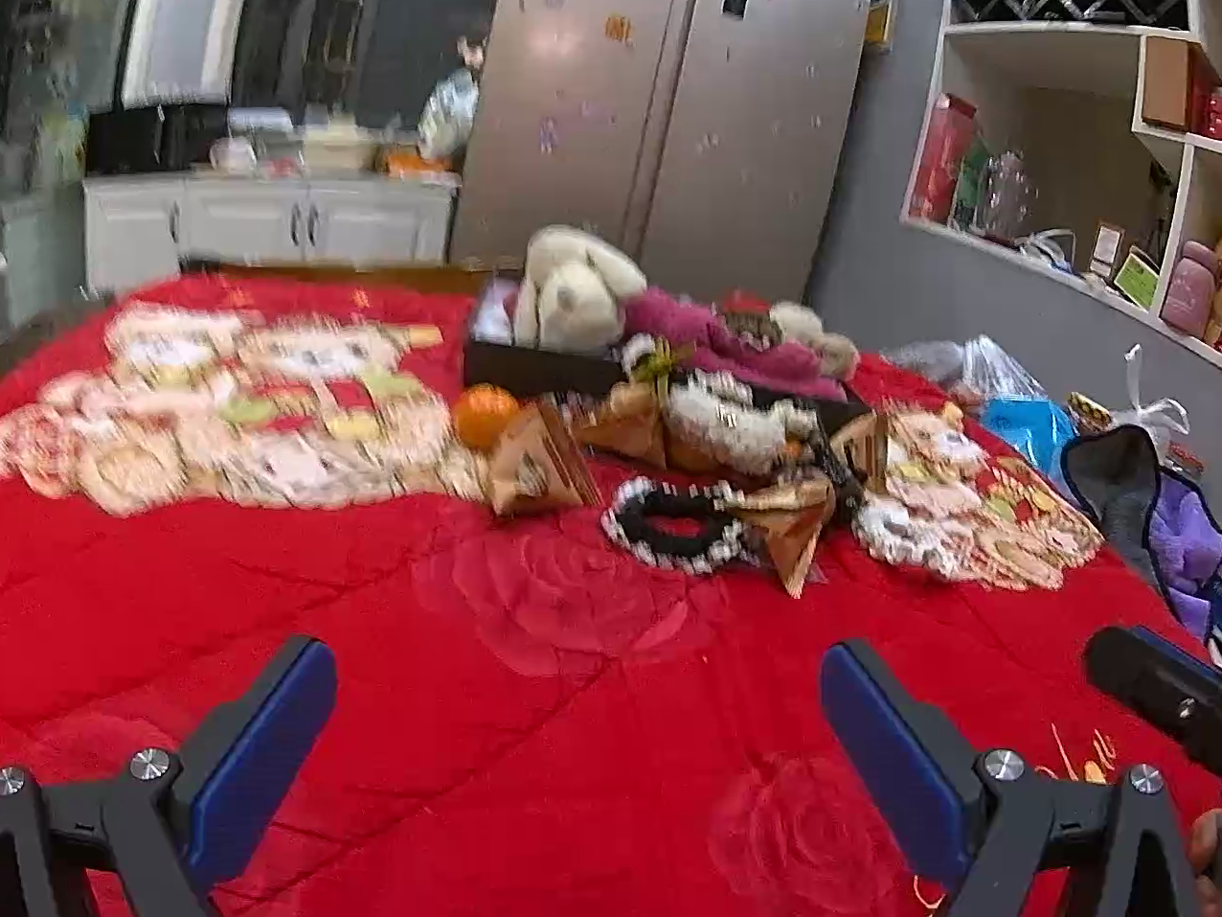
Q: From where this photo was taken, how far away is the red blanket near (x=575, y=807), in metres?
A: 0.155 m
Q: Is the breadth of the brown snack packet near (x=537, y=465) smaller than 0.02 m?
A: no
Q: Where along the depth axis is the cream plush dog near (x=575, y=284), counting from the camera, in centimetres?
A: 39.8 cm
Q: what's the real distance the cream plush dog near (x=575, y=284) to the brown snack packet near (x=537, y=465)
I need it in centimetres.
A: 17.4 cm
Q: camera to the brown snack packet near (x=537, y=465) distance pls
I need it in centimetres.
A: 27.8 cm
